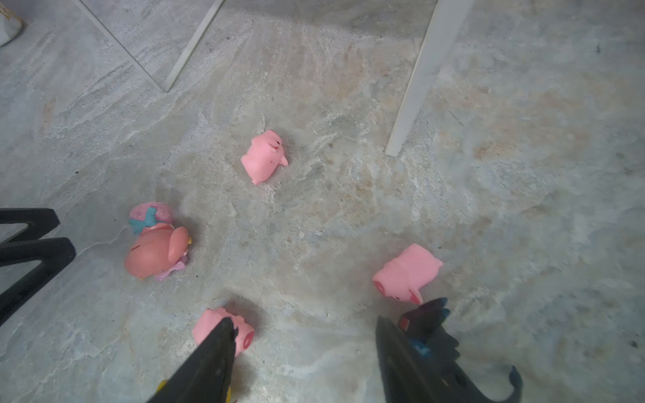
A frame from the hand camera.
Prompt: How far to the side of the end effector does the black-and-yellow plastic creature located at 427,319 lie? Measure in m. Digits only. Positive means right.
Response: +0.074

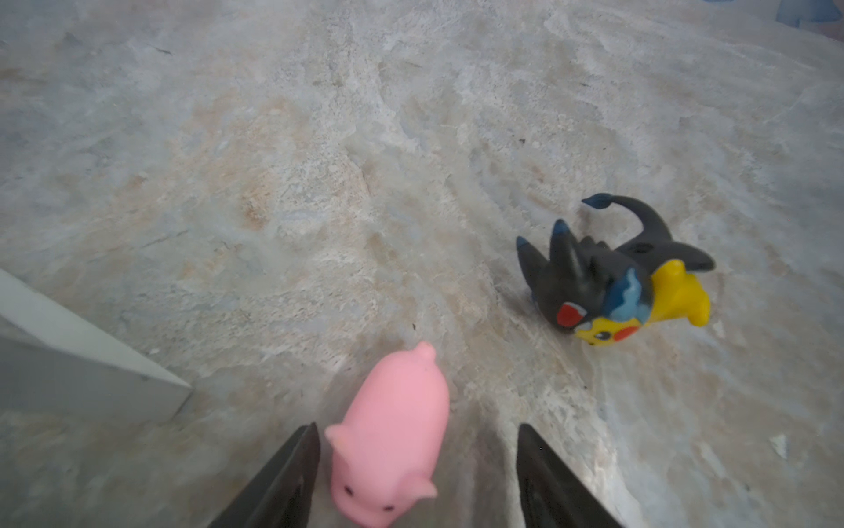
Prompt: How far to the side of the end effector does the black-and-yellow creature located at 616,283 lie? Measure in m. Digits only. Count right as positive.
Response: +0.062

